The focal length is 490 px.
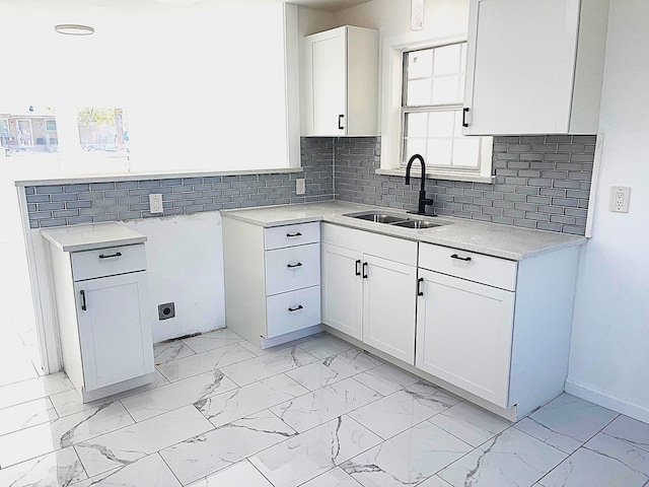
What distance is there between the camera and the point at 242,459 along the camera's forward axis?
2.10m

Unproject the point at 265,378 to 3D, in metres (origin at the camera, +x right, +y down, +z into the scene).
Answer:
(-0.34, 0.77, 2.82)

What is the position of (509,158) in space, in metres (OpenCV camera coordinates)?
(1.04, -0.47, 2.76)

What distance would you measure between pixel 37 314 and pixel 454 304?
91.8 inches

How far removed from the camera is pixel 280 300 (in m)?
3.16

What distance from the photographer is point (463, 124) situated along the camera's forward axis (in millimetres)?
2564

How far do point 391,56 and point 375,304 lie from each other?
1704 mm

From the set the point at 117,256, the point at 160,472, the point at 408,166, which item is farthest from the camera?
the point at 408,166

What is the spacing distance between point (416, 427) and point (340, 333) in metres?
1.09

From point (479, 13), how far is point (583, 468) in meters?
2.10

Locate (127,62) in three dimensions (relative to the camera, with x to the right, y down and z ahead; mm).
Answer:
(-1774, -1628, 4434)

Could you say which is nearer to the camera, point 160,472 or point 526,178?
point 160,472

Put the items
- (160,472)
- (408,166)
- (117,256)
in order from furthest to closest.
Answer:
(408,166), (117,256), (160,472)

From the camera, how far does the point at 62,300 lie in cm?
268

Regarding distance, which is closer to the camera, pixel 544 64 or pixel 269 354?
pixel 544 64

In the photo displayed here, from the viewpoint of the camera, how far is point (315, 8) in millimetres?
3629

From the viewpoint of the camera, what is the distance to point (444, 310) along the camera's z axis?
2514 mm

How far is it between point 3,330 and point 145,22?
248 centimetres

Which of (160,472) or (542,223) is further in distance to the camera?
(542,223)

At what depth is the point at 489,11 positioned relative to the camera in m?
2.36

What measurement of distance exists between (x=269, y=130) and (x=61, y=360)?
2.15 m

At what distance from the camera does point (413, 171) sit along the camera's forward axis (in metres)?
3.33

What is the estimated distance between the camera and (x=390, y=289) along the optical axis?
9.23ft
